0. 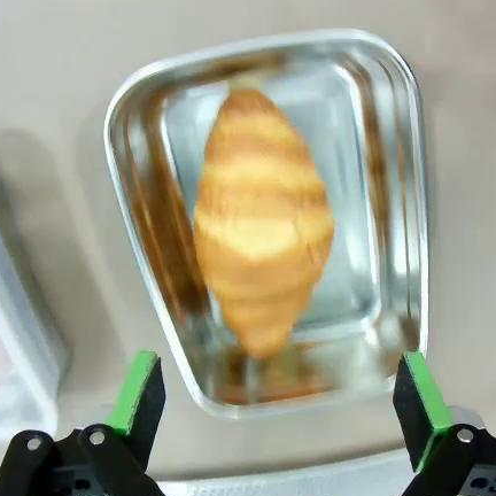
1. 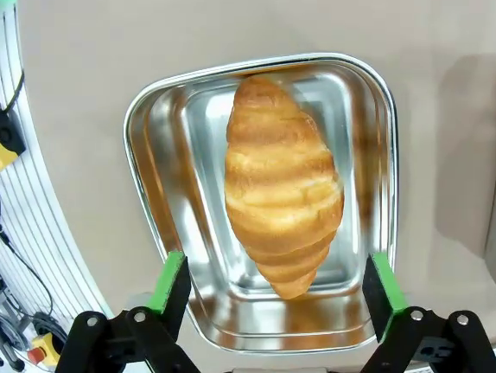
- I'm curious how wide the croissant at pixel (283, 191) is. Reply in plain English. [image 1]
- That'd be about 63 mm.
